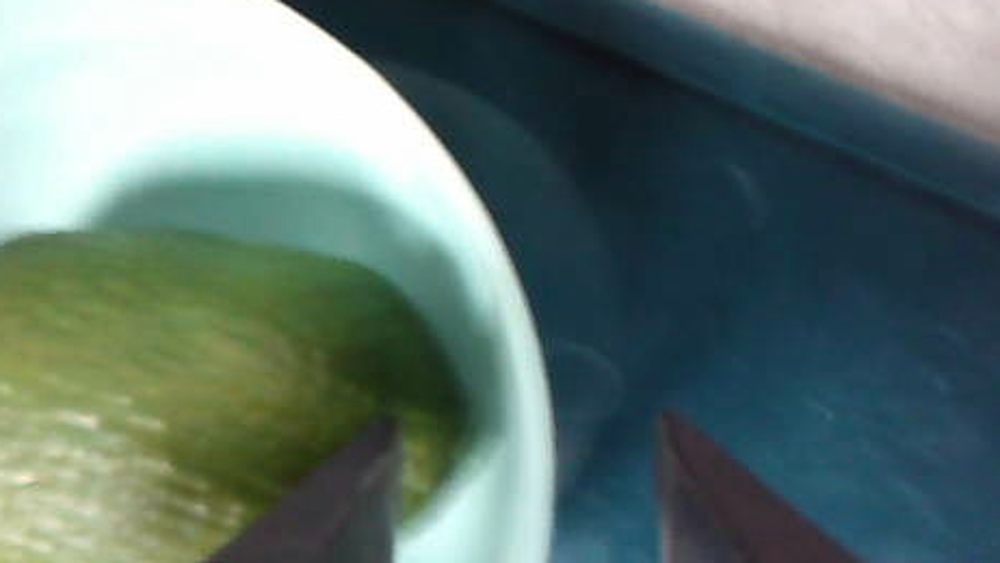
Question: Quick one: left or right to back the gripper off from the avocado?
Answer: right

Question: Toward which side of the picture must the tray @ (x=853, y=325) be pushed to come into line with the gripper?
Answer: left

